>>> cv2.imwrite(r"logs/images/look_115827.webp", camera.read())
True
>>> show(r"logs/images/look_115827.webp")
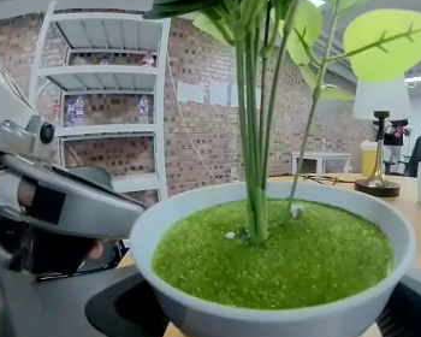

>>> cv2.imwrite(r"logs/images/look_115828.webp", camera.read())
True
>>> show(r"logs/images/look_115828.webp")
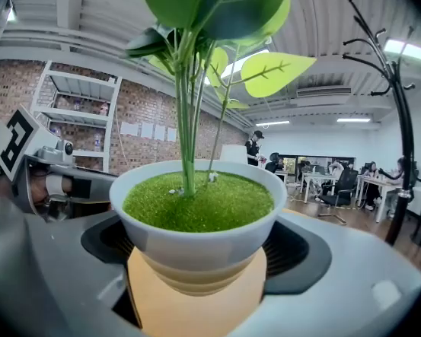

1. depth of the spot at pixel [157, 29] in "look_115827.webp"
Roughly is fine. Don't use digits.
One hundred thirty-eight centimetres
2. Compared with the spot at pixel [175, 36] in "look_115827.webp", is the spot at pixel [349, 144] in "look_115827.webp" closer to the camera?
No
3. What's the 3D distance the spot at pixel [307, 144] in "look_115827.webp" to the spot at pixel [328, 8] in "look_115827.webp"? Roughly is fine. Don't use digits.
Two hundred thirteen centimetres
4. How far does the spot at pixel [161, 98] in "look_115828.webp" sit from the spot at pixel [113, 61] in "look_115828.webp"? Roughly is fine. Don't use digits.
One hundred nineteen centimetres
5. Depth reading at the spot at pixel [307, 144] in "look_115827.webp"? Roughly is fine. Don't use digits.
Two hundred sixty-two centimetres
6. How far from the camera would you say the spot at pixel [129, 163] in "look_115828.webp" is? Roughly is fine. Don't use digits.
One hundred seventy-two centimetres
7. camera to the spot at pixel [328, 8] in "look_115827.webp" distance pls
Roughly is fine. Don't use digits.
One hundred seventy-three centimetres
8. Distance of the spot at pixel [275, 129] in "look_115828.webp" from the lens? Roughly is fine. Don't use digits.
Four hundred fifty-four centimetres
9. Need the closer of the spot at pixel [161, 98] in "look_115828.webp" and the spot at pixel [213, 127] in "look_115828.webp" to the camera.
The spot at pixel [161, 98] in "look_115828.webp"
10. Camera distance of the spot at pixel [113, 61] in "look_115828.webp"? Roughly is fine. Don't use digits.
One hundred eight centimetres
